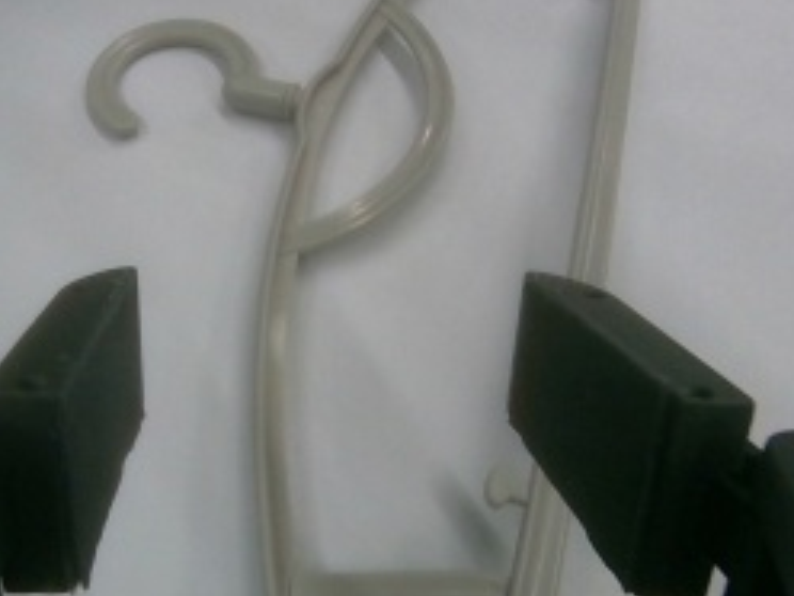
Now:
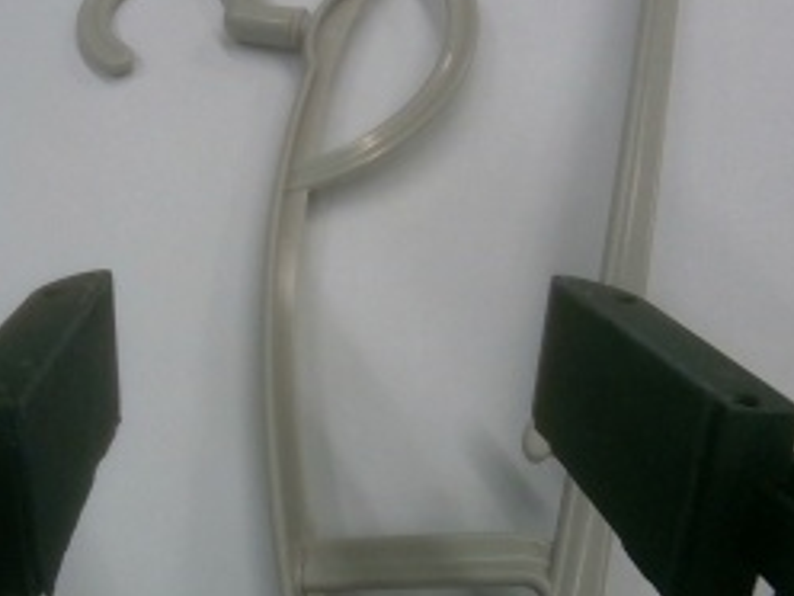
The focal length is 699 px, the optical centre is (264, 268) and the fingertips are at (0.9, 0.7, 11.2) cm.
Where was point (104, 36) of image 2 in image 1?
[111, 100]
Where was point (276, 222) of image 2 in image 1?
[269, 282]
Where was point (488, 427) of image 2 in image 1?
[455, 475]
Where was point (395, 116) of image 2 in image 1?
[379, 186]
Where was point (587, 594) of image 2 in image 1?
out of view
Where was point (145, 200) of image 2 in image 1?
[148, 256]
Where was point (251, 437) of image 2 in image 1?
[243, 479]
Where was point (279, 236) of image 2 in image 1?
[271, 295]
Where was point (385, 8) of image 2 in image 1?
[370, 83]
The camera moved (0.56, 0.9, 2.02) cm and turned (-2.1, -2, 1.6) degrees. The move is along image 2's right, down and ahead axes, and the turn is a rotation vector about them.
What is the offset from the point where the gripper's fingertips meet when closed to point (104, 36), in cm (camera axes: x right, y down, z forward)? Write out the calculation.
In image 1: (111, 100)
Lens distortion: small
Without the rotation = (111, 100) rotated by (2.1, 2, -1.6) degrees = (130, 78)
Disparity in y = 78 - 36 = 42 px
Pixels from centre = 78 - 268 = -190 px
Depth = (focal length * move down - pixels from centre * move ahead) / disparity = (699 * 0.9 - (-190) * 2.02) / 42 = (629.1 - (-383.8)) / 42 = 1012.9 / 42 = 24.1 cm
Right of the camera = (x - centre x) * depth / focal length = (104 - 264) * 24.1 / 699 = -5.5 cm
Down from the camera = (y - centre y) * depth / focal length = (36 - 268) * 24.1 / 699 = -8.0 cm
Offset = (right, down, depth) - fingertips = (-5.5, -8.0, 24.1) - (0.9, 0.7, 11.2) = (-6.4, -8.7, 12.9) cm
Between the fingers? no
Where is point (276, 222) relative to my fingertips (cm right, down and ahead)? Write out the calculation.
In image 1: (269, 282)
Lens distortion: small
Without the rotation = (269, 282) rotated by (2.1, 2, -1.6) degrees = (293, 256)
Disparity in y = 256 - 222 = 34 px
Pixels from centre = 256 - 268 = -12 px
Depth = (focal length * move down - pixels from centre * move ahead) / disparity = (699 * 0.9 - (-12) * 2.02) / 34 = (629.1 - (-24.24)) / 34 = 653.34 / 34 = 19.2 cm
Right of the camera = (x - centre x) * depth / focal length = (276 - 264) * 19.2 / 699 = 0.3 cm
Down from the camera = (y - centre y) * depth / focal length = (222 - 268) * 19.2 / 699 = -1.3 cm
Offset = (right, down, depth) - fingertips = (0.3, -1.3, 19.2) - (0.9, 0.7, 11.2) = (-0.6, -2.0, 8.0) cm
Between the fingers? no
